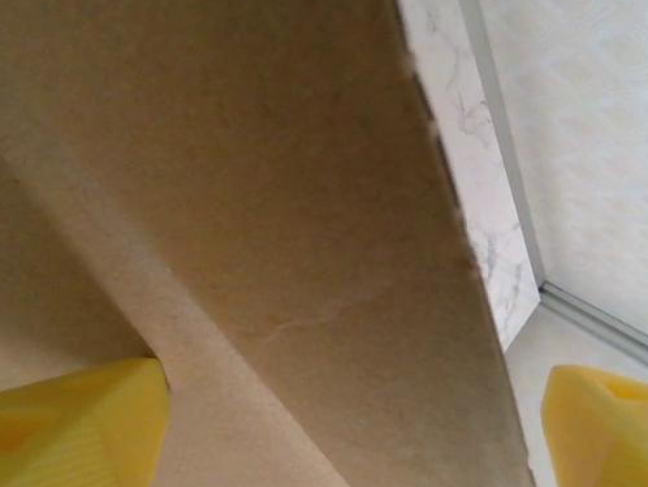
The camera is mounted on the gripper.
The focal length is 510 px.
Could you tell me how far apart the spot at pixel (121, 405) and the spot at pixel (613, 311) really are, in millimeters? 746 mm
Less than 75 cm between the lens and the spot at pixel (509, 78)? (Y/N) Y
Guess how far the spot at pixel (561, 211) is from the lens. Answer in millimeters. 529 mm
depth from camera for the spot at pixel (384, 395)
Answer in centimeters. 9.1 cm
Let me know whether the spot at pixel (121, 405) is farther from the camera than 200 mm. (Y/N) N
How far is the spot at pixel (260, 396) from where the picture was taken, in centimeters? 10.0 cm
